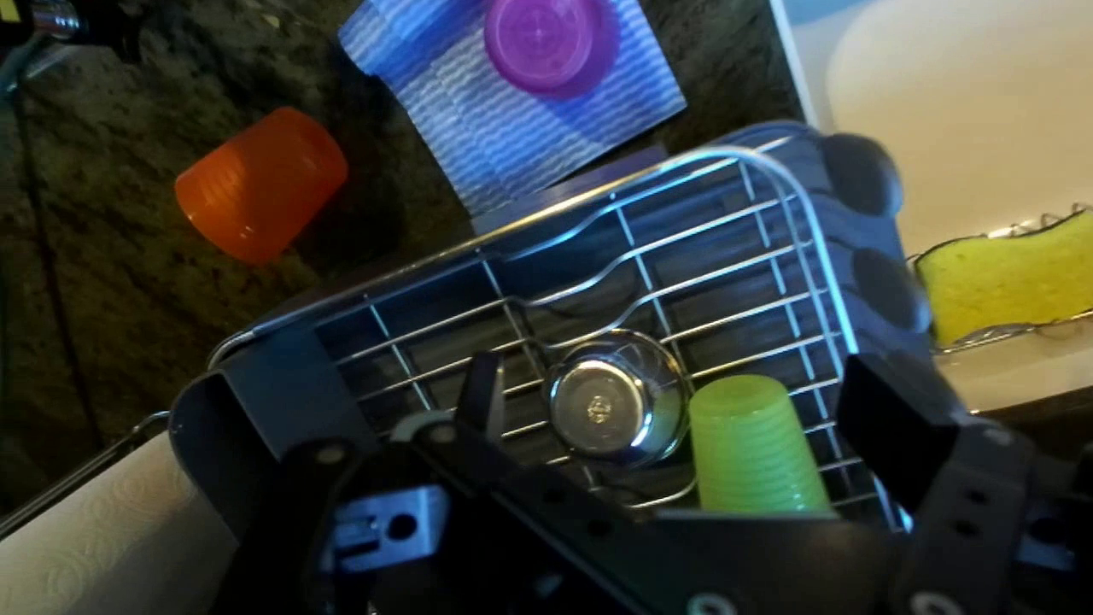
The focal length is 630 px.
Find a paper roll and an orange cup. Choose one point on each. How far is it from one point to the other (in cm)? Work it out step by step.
Paper roll: pixel (111, 530), depth ≈ 42.4 cm
Orange cup: pixel (265, 184), depth ≈ 38.4 cm
Gap across the image ≈ 25.8 cm
Depth gap = 42.4 - 38.4 = 4.0 cm
Total distance = √(gap across the image² + depth gap²) = √(25.8² + 4.0²) = 26.1 cm
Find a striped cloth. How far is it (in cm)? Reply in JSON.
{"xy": [511, 129], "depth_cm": 40.3}
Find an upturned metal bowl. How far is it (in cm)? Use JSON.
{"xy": [601, 406], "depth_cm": 34.3}
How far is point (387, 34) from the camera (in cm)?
36.6
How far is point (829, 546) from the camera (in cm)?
9.0
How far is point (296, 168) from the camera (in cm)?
38.5
